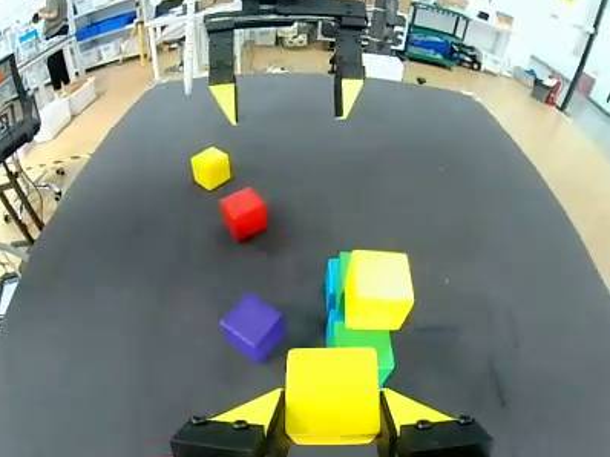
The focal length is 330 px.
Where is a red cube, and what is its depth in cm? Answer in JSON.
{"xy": [244, 209], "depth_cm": 26.1}
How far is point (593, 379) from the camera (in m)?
0.23
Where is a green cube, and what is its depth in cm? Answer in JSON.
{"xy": [383, 341], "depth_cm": 17.2}
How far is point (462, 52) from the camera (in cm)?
335.8
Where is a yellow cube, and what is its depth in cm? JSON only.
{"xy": [380, 298], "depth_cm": 15.2}
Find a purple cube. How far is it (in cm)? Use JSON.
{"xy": [253, 328], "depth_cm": 19.9}
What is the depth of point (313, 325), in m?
0.24
